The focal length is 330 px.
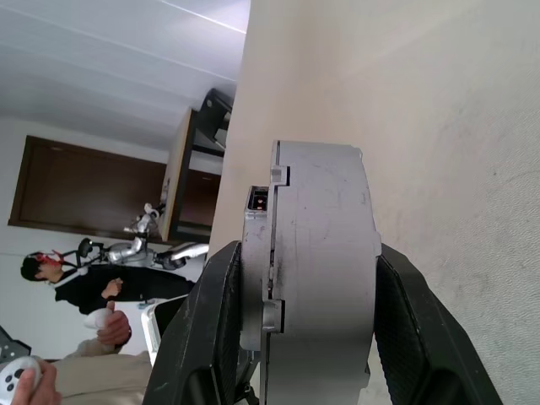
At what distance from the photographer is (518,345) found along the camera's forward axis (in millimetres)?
142

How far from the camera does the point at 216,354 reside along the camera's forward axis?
6.2 centimetres

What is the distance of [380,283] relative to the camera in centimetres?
8.3

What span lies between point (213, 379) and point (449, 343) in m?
0.046

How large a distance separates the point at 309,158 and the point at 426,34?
19.9cm

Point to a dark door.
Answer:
(77,190)

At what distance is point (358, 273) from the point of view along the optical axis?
3.03 inches

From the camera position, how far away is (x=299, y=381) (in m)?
0.082

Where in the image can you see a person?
(63, 295)

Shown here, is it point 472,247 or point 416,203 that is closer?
point 472,247

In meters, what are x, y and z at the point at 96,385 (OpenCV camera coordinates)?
(-0.454, 0.493, 0.881)

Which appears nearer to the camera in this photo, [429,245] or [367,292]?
[367,292]

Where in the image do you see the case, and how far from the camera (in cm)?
(316, 245), 7.9 cm

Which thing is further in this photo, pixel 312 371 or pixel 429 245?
pixel 429 245

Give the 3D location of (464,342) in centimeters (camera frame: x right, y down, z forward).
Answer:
(3.9, 2.8, 6.5)

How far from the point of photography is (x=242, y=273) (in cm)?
8.3

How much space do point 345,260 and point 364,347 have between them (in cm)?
2.1

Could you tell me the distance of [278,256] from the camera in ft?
0.255

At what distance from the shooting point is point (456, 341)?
65 millimetres
